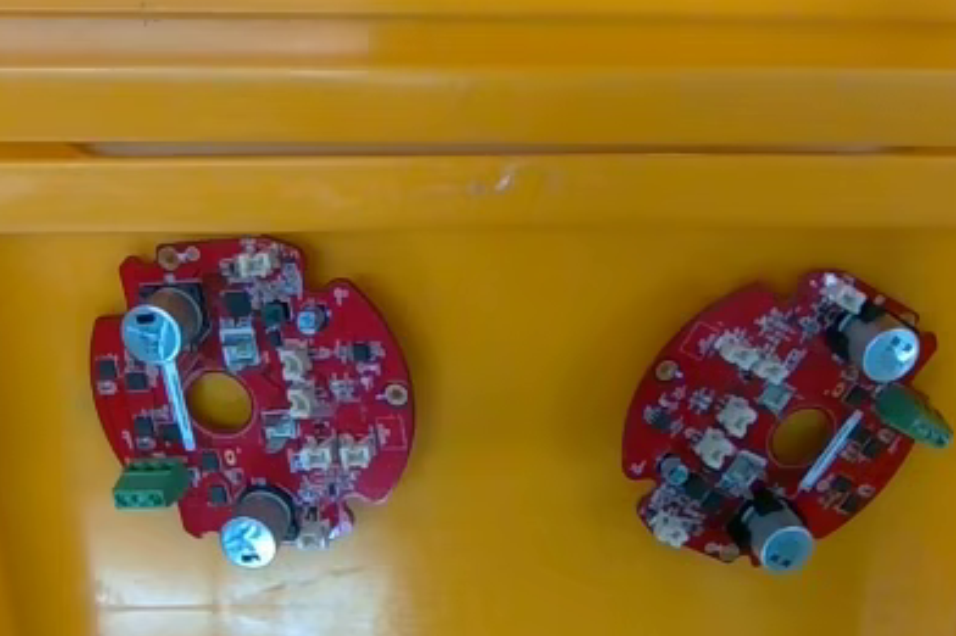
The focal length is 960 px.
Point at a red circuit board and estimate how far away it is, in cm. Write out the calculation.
Position in the image: (754, 349)
Endpoints: (657, 534), (892, 300)
Apparent size = √((892 − 657)² + (534 − 300)²) = 332 px
True size ≈ 9.1 cm
Depth = focal length × true size / apparent size = 960 × 9.1 / 332 = 26.3 cm
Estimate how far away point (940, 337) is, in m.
0.272
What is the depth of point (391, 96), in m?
0.182
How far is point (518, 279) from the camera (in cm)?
26.1
